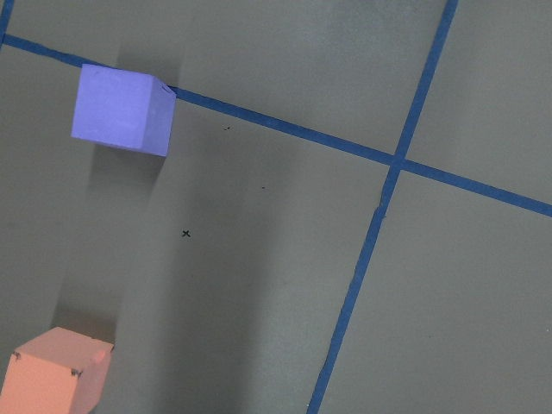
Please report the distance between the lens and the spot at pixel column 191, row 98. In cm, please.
Roughly 37.3 centimeters from the viewpoint.

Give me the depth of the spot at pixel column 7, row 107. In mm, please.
Roughly 384 millimeters.

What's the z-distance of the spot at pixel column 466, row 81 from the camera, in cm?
The depth is 36.0 centimeters.

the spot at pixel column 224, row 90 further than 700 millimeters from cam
No.

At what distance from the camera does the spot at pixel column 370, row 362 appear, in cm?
Close to 37.0 centimeters.

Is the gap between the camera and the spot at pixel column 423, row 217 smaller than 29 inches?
Yes.

